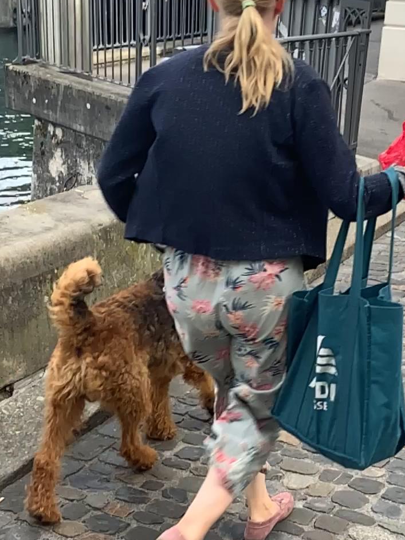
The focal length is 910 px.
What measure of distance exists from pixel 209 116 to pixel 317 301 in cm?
46

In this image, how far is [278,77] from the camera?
1946 mm

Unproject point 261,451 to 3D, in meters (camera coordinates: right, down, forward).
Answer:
(0.17, 0.54, 2.68)

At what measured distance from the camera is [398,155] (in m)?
2.02

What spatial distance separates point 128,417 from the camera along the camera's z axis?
2744mm

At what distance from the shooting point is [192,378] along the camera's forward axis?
2.33 metres

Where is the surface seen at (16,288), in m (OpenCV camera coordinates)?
(-0.65, 0.07, 3.29)

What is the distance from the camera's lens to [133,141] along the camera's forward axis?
2041mm

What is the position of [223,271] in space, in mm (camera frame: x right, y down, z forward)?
(46, 3, 2040)

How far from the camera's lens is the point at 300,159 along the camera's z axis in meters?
1.98

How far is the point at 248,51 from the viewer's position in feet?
6.33

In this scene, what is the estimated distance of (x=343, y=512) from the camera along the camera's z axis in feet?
8.50

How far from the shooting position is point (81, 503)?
270 centimetres
